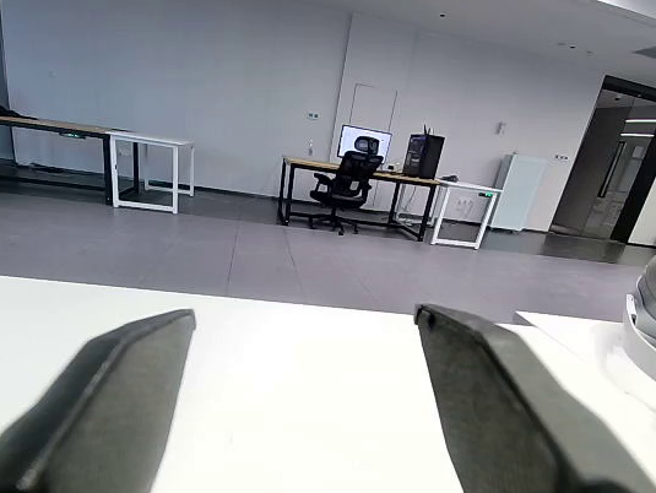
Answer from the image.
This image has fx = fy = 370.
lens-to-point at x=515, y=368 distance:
63mm
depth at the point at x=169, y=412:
84mm
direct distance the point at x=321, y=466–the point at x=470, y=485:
169mm
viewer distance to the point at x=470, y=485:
70mm
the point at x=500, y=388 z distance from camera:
61mm
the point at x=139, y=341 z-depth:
69mm
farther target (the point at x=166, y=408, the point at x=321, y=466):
The point at x=321, y=466
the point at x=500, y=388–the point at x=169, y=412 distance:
71mm
